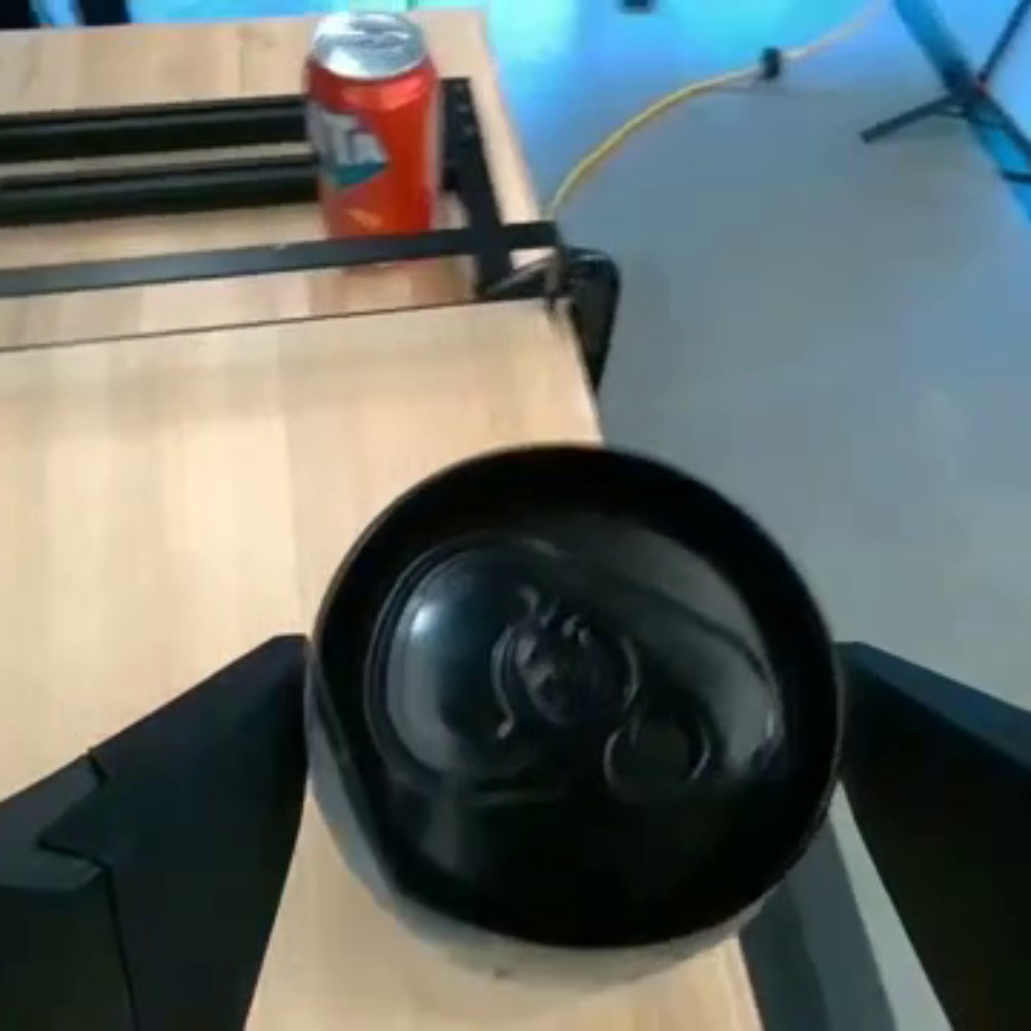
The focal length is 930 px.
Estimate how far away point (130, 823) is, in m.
0.063
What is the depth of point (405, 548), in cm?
10.0
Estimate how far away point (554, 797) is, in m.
0.090
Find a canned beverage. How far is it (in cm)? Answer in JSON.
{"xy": [368, 81], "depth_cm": 42.5}
